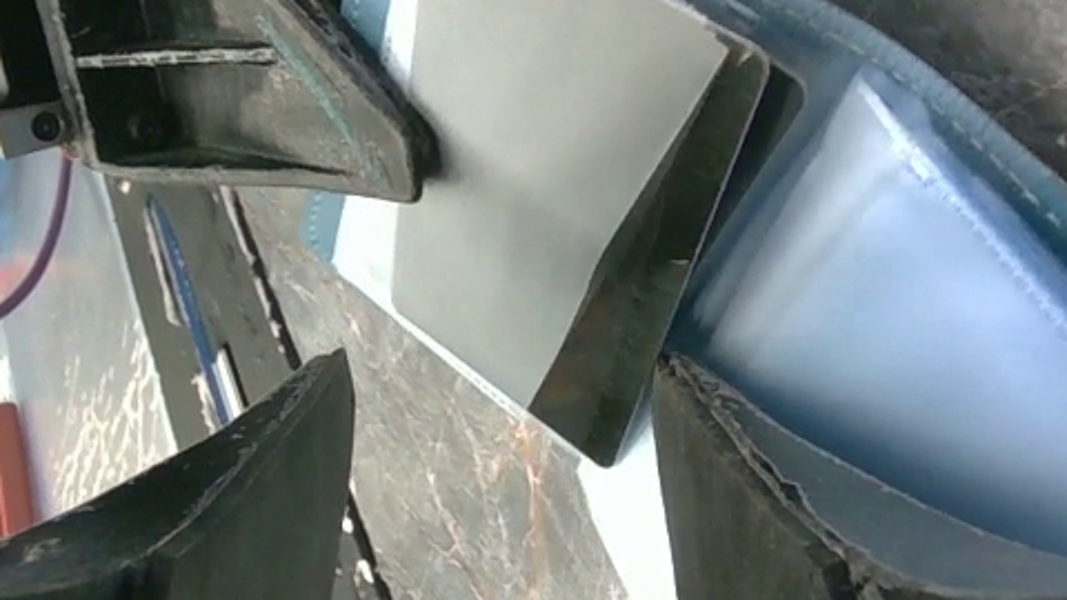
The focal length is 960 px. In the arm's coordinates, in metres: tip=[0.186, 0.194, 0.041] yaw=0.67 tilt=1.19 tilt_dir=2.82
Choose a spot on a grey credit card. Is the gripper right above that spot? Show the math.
Grey credit card: pixel (539, 130)
Where the gripper would land: (562, 368)
Offset right in the picture ~ 0.012 m (as if seen from straight overhead; perspective puts the point's pixel left of the landing spot)
Offset up in the picture ~ 0.036 m
Picture right, in the arm's axes = (cos(yaw), sin(yaw)) = (cos(0.67), sin(0.67)) = (0.784, 0.621)
Picture up, in the arm's axes = (-sin(yaw), cos(yaw)) = (-0.621, 0.784)
Move = offset right * picture right + offset up * picture up = 0.012 * (0.784, 0.621) + 0.036 * (-0.621, 0.784) = (-0.013, 0.036) m
Goal = tip + move = (0.186, 0.194) + (-0.013, 0.036) = (0.173, 0.230) m
Length of the move = sqrt((-0.013)**2 + 0.036**2) = 0.038 m
Lined up (within 0.02 m)? 0.038 >= 0.02, so no
